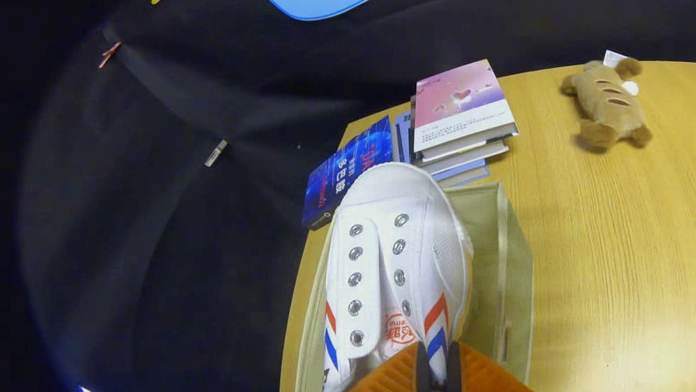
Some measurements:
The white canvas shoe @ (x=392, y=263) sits 5.8 inches from the camera.
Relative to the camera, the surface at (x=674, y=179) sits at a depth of 8.0 inches.
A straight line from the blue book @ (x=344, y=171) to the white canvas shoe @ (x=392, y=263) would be 19.5 inches long.
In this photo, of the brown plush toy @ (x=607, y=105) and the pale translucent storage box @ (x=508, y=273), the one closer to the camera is the pale translucent storage box.
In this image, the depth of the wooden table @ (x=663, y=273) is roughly 6.6 inches.
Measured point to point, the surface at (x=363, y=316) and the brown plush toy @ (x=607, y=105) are 18.0 inches apart.
